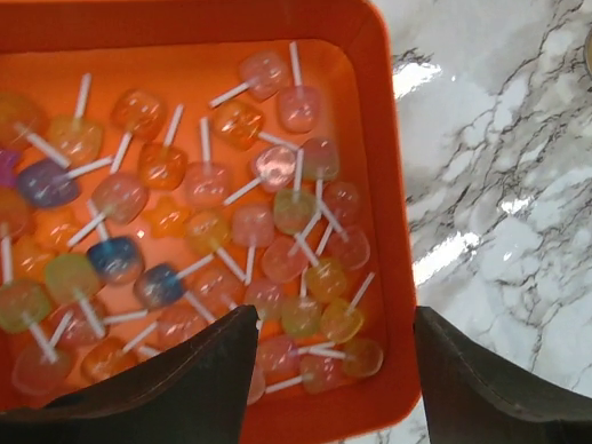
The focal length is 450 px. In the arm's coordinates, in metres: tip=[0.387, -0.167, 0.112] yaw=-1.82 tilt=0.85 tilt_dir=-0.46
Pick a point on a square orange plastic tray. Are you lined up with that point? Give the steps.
Square orange plastic tray: pixel (382, 119)
Where the gripper would land if it went straight down: (300, 289)
Offset right in the image ~ 0.032 m
Offset up in the image ~ 0.079 m
Image right, in the arm's axes = (cos(yaw), sin(yaw)) = (cos(-1.82), sin(-1.82)) = (-0.247, -0.969)
Image up, in the arm's axes = (-sin(yaw), cos(yaw)) = (0.969, -0.247)
Move = offset right * image right + offset up * image up = 0.032 * (-0.247, -0.969) + 0.079 * (0.969, -0.247) = (0.069, -0.051) m
Target = tip + move = (0.387, -0.167) + (0.069, -0.051) = (0.456, -0.218) m
Distance to move = sqrt(0.069**2 + (-0.051)**2) = 0.086 m
Lined up (within 0.02 m)? 0.086 >= 0.02, so no
